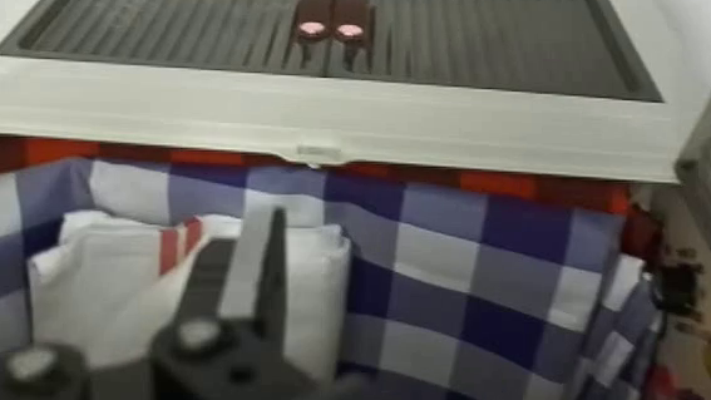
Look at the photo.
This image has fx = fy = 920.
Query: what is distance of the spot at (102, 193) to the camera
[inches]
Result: 20.3 inches
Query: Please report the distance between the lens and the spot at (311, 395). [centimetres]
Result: 10.1 centimetres
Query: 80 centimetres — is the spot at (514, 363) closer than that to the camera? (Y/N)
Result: Y
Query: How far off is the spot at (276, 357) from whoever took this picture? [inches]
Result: 4.5 inches
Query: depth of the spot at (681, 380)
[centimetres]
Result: 47.4 centimetres
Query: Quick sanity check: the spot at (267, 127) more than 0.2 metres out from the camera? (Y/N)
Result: Y
